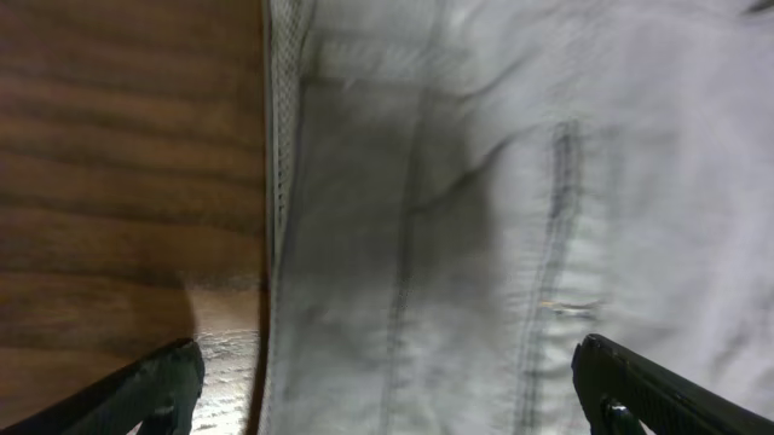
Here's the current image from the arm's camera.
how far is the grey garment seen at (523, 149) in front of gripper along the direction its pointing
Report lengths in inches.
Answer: 3.4
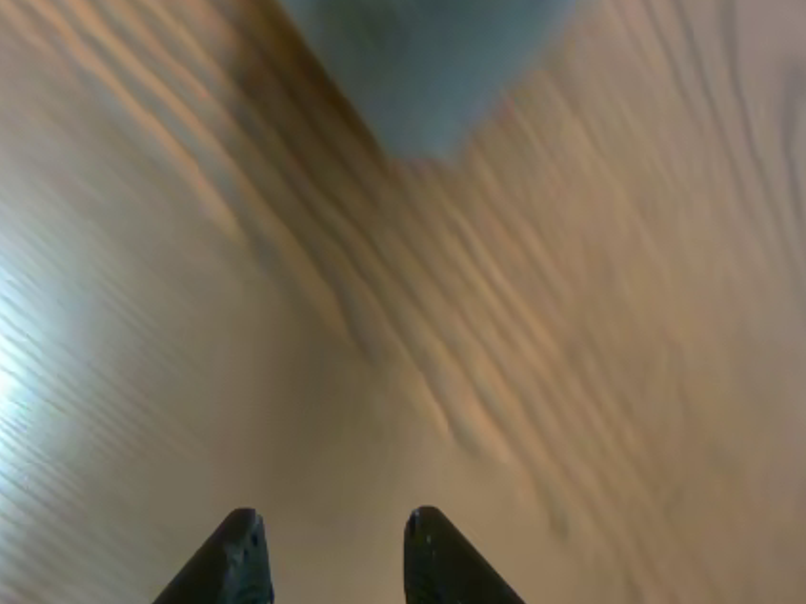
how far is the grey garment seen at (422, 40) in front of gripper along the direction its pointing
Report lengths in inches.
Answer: 7.6
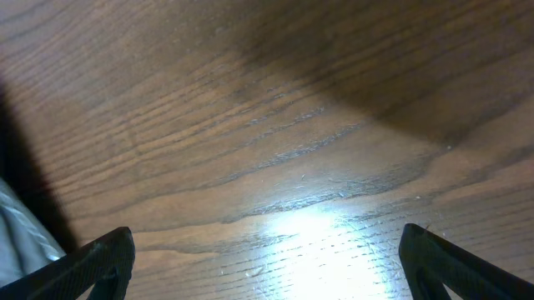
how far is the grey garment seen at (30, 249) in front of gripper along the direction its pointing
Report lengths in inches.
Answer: 4.2
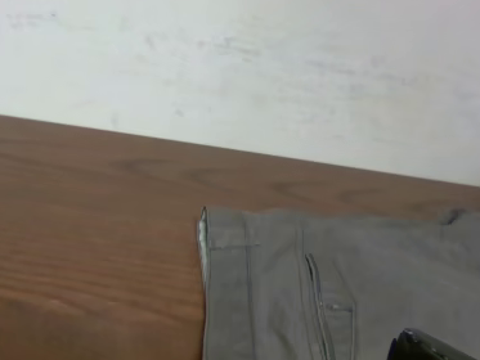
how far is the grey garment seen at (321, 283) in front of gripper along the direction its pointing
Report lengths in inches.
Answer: 9.9
